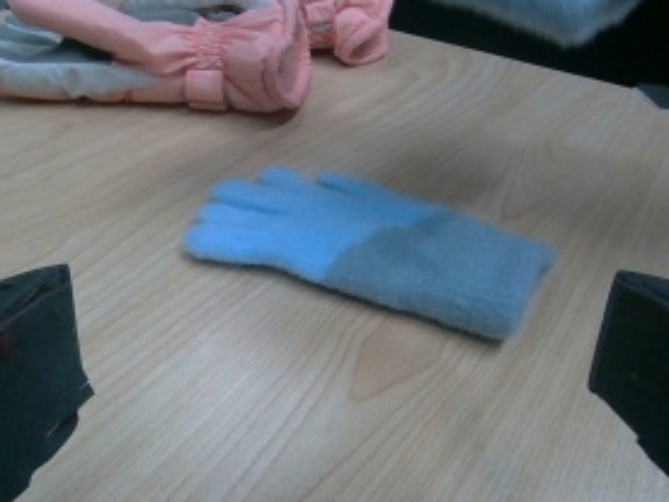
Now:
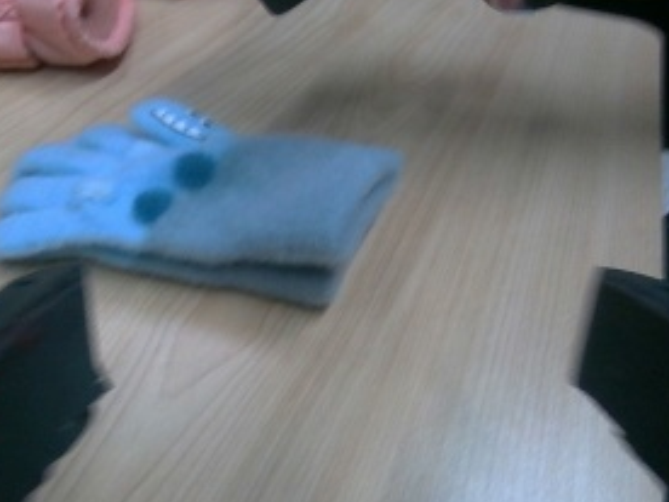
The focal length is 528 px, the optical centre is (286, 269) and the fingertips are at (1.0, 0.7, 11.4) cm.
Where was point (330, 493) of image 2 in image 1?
out of view
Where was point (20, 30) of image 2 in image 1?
[222, 78]
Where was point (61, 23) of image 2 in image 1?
[261, 75]
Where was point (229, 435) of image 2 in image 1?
[416, 442]
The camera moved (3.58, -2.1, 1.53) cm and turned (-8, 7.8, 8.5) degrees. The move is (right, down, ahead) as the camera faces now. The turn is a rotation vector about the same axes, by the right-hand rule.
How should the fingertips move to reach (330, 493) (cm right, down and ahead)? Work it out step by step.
In image 1: out of view, so can't triangulate
Depth ≈ 13.0 cm
Right of the camera = (x - centre x) · depth / focal length = (330 - 286) · 13.0 / 528 = 1.1 cm
Down from the camera = (y - centre y) · depth / focal length = (493 - 269) · 13.0 / 528 = 5.5 cm
Offset = (right, down, depth) - fingertips = (1.1, 5.5, 13.0) - (1.0, 0.7, 11.4) = (0.1, 4.8, 1.6) cm
Would closing now pinch that exact spot? no
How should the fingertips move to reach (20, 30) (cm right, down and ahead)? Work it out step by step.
In image 1: (222, 78)
Lens distortion: small
Without the rotation = (222, 78) rotated by (8, -7.8, -8.5) degrees = (105, 1)
Shift in x = 105 - 20 = 85 px
Pixels from centre = 105 - 286 = -181 px
Depth = (focal length · move right - pixels from centre · move ahead) / shift = (528 · 3.58 - (-181) · 1.53) / 85 = (1890.24 - (-276.93)) / 85 = 2167.17 / 85 = 25.5 cm
Right of the camera ≈ -13.0 cm
Down from the camera ≈ -11.7 cm
Offset = (right, down, depth) - fingertips = (-13.0, -11.7, 25.5) - (1.0, 0.7, 11.4) = (-14.0, -12.4, 14.1) cm
Would closing now pinch that exact spot? no
